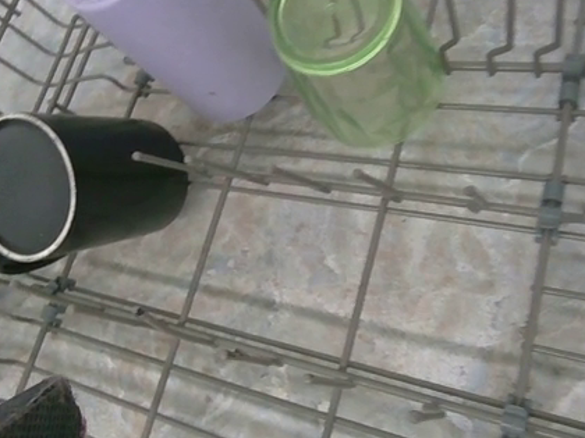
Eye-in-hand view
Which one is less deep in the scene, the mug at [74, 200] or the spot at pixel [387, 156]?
The mug at [74, 200] is the nearer one.
